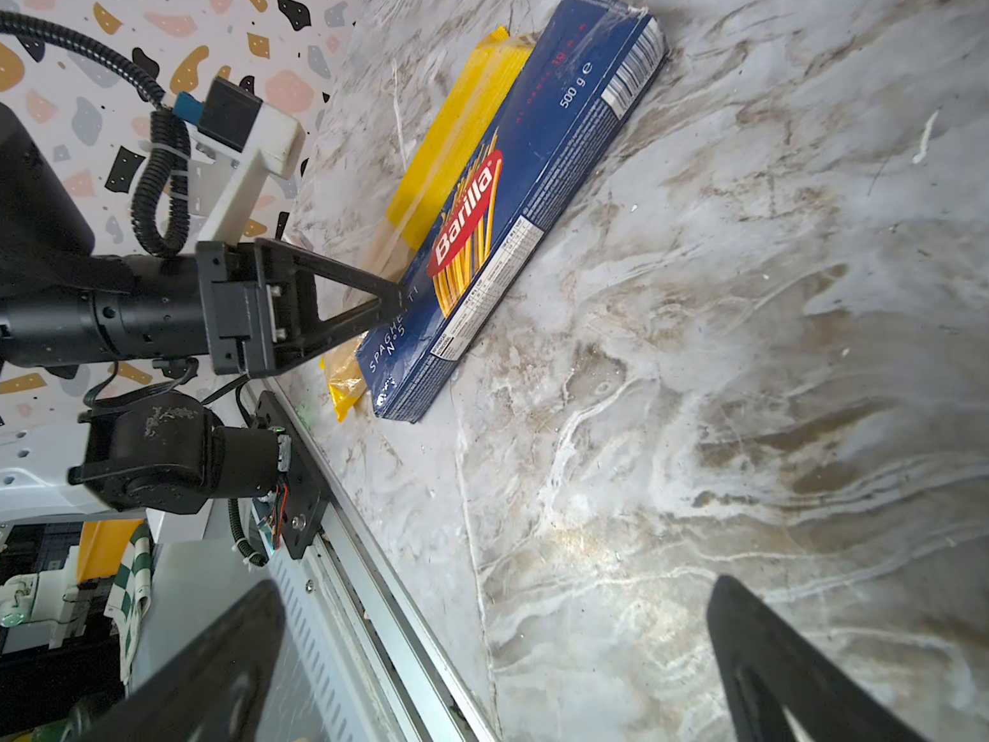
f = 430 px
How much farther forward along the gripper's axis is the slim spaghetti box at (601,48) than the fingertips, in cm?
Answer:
~20.5 cm
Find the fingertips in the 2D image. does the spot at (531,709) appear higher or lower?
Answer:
Lower
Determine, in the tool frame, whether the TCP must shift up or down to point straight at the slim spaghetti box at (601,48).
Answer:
Up
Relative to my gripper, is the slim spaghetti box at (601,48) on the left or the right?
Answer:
Right
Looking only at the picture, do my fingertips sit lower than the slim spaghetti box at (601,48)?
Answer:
Yes
